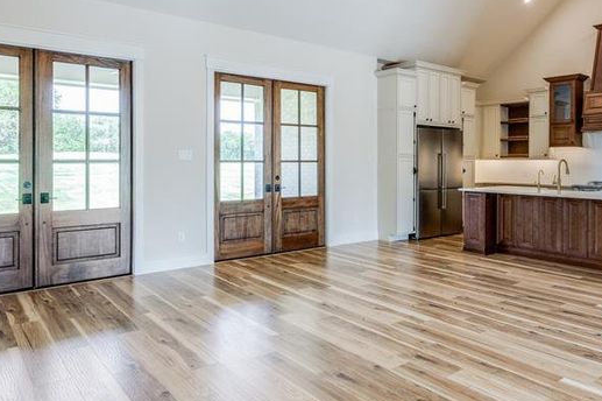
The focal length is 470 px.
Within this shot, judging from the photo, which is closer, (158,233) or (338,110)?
(158,233)

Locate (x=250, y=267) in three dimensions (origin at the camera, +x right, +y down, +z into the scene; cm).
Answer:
(-56, 75, 567)

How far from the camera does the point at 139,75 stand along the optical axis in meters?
5.20

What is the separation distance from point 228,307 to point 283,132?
9.42 feet

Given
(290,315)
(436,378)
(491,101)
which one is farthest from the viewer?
(491,101)

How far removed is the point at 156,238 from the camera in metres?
5.49

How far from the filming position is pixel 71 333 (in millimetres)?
3677

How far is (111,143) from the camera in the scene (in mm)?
5201

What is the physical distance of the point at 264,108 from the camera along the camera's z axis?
6.16m

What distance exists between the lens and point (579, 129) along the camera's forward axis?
715 centimetres

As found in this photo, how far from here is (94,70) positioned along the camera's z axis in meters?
5.06

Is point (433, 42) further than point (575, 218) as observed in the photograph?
Yes

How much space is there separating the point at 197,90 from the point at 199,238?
5.71 feet

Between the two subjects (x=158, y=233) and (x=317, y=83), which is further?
(x=317, y=83)

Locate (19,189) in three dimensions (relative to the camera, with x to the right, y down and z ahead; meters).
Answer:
(-2.64, -0.13, 4.75)

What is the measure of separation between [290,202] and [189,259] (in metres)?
1.53

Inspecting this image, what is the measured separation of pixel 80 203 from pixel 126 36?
181cm

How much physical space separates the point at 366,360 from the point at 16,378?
2.04 m

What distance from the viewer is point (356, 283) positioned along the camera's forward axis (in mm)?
4821

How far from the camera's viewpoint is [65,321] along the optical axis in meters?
3.96

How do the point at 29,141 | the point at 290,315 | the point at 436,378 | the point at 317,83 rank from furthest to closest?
the point at 317,83
the point at 29,141
the point at 290,315
the point at 436,378

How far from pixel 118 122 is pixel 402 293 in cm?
345

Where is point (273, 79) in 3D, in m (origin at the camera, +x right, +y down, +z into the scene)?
(-0.35, -1.61, 6.19)
